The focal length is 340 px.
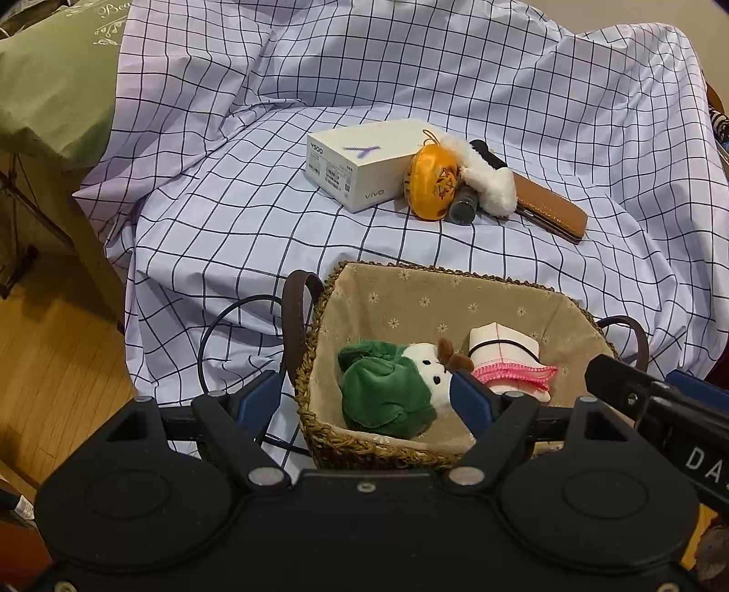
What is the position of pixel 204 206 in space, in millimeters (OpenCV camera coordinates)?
(-178, -98, 329)

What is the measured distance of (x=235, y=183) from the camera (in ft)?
1.158

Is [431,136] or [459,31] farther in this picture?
[459,31]

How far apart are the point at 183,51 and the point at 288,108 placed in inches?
8.84

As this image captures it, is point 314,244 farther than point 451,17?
No

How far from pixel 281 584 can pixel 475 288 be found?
286mm

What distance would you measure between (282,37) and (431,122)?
1.039ft

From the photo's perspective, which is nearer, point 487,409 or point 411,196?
point 487,409

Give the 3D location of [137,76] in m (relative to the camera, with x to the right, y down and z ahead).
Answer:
(-0.271, -0.260, 0.265)

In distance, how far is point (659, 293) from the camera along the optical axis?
0.315 m

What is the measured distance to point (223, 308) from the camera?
11.61 inches

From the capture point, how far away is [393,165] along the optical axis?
0.327 metres

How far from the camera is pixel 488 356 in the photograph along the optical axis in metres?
0.256

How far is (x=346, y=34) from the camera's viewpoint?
0.423 metres

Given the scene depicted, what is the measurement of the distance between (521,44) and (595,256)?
39.7 cm

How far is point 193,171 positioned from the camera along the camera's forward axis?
362 millimetres

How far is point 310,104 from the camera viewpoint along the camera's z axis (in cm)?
53.3

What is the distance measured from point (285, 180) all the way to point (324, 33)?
308 mm

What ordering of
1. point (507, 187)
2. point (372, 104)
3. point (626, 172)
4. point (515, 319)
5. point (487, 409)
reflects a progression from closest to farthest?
point (487, 409), point (515, 319), point (507, 187), point (626, 172), point (372, 104)

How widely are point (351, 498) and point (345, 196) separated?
1.019 ft

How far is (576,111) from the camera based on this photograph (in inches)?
17.40

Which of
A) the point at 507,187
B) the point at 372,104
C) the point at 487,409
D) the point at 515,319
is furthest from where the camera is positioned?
the point at 372,104

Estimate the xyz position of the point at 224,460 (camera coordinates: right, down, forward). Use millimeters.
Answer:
(-31, 35, 63)
